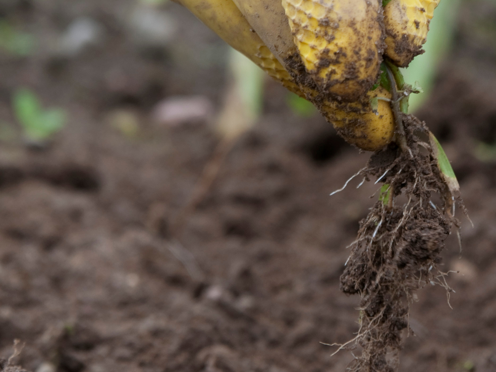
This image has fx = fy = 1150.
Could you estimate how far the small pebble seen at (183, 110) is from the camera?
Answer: Around 604 mm
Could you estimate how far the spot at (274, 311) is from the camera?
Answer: Around 423 mm
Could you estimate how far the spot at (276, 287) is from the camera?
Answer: Around 446 mm
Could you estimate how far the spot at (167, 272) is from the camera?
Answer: Around 438 mm
